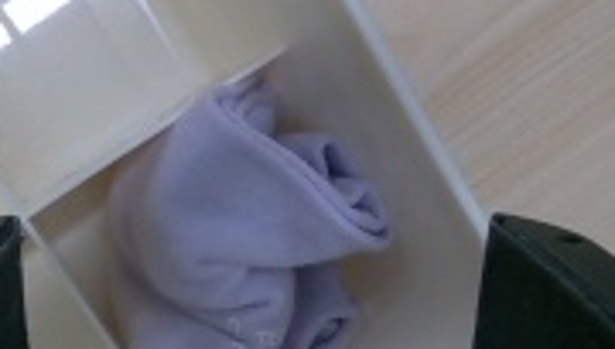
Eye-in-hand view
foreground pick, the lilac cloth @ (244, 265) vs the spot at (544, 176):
The lilac cloth @ (244, 265)
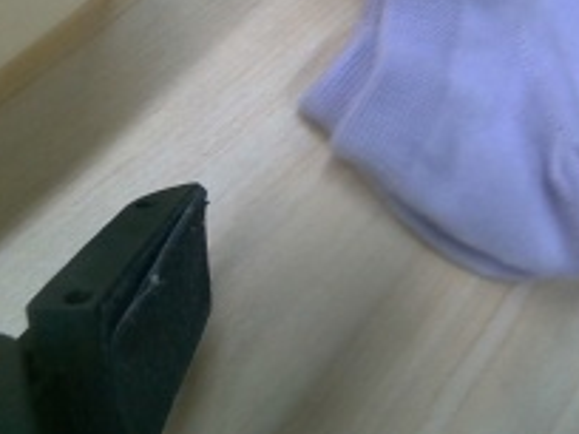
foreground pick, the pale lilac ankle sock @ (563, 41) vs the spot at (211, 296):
The spot at (211, 296)
